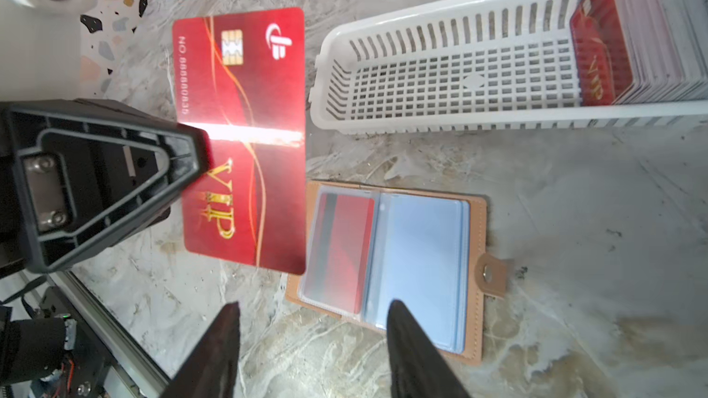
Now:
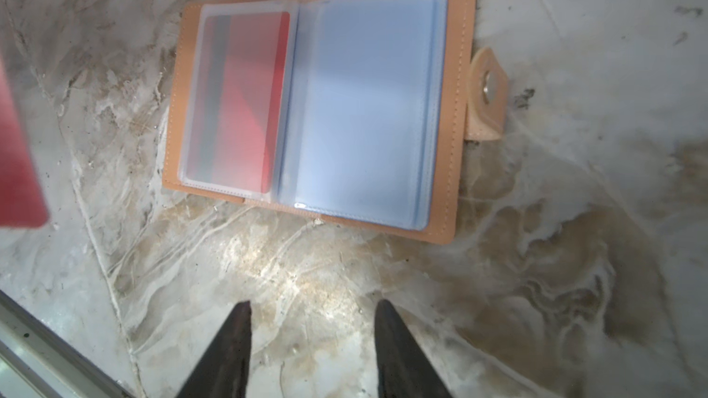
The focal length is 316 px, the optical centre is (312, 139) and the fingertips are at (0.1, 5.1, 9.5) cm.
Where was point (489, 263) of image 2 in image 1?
[506, 383]
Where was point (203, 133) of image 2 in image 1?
[316, 266]
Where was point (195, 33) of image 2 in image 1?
[314, 201]
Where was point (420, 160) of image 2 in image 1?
[457, 303]
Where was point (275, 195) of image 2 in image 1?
[363, 316]
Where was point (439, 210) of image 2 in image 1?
[470, 341]
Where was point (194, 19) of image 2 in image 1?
[313, 192]
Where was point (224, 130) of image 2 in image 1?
[330, 266]
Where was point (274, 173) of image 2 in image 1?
[363, 301]
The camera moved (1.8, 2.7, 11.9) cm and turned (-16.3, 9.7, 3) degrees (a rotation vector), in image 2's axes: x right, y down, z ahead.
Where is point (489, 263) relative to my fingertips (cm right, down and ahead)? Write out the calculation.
Match in image 1: (506, 383)
Lens distortion: small
With the camera's turn undone = (506, 383) rotated by (16.3, -9.7, -3) degrees = (425, 244)
Shift in x = 425 - 489 = -64 px
Pixels from centre = 425 - 312 = 113 px
Depth = (focal length · move right - pixels from centre · move ahead) / shift = (316 · 1.8 - 113 · 11.9) / (-64) = (568.8 - 1344.7) / (-64) = -775.9 / (-64) = 12.1 cm
Right of the camera ≈ 6.8 cm
Down from the camera ≈ 4.4 cm
From the fingertips = (right, down, depth) - fingertips = (6.8, 4.4, 12.1) - (0.1, 5.1, 9.5) = (6.7, -0.7, 2.6) cm
If I closed now, would that point be between the fingertips? no
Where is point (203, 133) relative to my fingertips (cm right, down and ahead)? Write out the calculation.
Match in image 1: (316, 266)
Lens distortion: small
With the camera's turn undone = (316, 266) rotated by (16.3, -9.7, -3) degrees = (267, 172)
Shift in x = 267 - 203 = 64 px
Pixels from centre = 267 - 312 = -45 px
Depth = (focal length · move right - pixels from centre · move ahead) / shift = (316 · 1.8 - (-45) · 11.9) / 64 = (568.8 - (-535.5)) / 64 = 1104.3 / 64 = 17.3 cm
Right of the camera = (x - centre x) · depth / focal length = (203 - 312) · 17.3 / 316 = -6.0 cm
Down from the camera = (y - centre y) · depth / focal length = (133 - 139) · 17.3 / 316 = -0.3 cm
From the fingertips = (right, down, depth) - fingertips = (-6.0, -0.3, 17.3) - (0.1, 5.1, 9.5) = (-6.1, -5.4, 7.8) cm
If I closed now, would that point be between the fingertips? no
